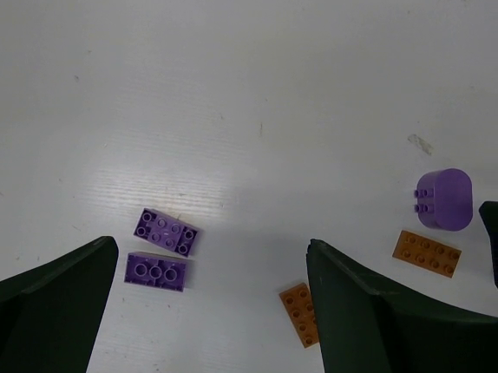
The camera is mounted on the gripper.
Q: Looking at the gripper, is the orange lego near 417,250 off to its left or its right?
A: Right.
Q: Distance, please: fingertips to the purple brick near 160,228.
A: About 21.9 centimeters.
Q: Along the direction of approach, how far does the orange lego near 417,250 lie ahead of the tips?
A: About 11.6 centimeters.
